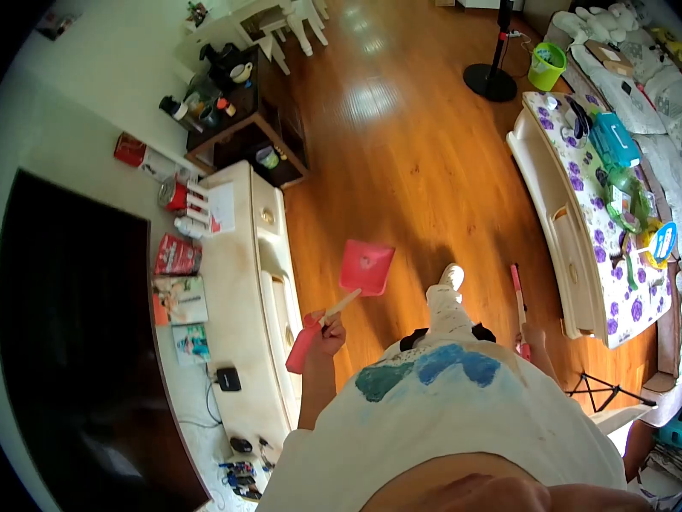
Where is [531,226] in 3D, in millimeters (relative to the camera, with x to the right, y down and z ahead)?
(1035, -172, 1154)

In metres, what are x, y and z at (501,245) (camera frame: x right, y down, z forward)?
(0.845, -0.061, 1.201)

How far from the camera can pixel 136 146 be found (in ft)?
2.60

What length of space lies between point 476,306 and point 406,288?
1.241 feet

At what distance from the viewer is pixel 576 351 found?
0.96 m

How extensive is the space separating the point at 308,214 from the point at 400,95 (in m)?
0.98

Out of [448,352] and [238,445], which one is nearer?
[448,352]

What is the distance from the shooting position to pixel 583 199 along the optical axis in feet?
2.25

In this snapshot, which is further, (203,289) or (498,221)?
(498,221)

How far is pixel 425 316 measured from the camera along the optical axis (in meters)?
1.20

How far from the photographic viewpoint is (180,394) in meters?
0.79

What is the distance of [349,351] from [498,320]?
30.69 inches

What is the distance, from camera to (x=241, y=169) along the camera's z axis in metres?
1.09

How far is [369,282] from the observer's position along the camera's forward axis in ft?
3.80

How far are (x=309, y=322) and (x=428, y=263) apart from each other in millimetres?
963

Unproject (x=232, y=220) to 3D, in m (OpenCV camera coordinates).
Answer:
(-0.461, -0.151, 1.042)

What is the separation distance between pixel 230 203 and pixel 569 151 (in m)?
1.48

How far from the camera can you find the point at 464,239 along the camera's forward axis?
1.24 meters

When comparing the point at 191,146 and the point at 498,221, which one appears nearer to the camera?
the point at 191,146

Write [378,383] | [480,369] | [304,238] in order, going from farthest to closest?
[304,238]
[378,383]
[480,369]

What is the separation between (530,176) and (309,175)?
4.202ft

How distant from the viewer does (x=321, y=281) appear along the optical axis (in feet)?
4.57

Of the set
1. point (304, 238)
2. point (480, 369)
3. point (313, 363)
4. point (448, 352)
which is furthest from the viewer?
point (304, 238)
